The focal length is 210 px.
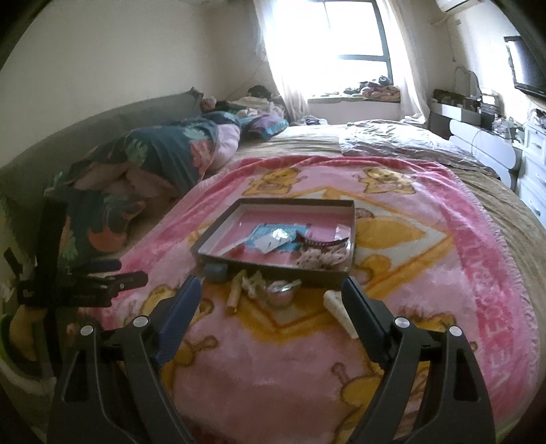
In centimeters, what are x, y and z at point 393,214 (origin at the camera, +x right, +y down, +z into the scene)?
(29.2, -2.4, 43.6)

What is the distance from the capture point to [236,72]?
2420 mm

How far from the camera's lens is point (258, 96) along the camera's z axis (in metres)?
2.431

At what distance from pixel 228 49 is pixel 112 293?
11.183 ft

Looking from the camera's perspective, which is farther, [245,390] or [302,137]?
[302,137]

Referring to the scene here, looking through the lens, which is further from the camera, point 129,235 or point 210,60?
point 210,60

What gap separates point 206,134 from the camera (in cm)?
77.2

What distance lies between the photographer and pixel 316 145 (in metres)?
1.070

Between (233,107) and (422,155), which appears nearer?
(422,155)

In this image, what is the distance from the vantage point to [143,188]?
669 millimetres

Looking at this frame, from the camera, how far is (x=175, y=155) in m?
0.643

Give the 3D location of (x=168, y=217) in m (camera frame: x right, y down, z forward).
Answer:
(-0.327, -0.023, 0.616)

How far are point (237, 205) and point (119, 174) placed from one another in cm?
52.7

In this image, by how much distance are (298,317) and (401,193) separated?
1.518ft

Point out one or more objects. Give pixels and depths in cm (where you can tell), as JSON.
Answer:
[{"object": "spiral hair tie", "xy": [235, 294]}, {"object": "cream clip", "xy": [336, 306], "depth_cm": 25.4}]

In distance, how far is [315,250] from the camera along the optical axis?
0.334 m

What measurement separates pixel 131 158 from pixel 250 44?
2819 millimetres

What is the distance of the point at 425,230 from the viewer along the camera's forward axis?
36.4 centimetres
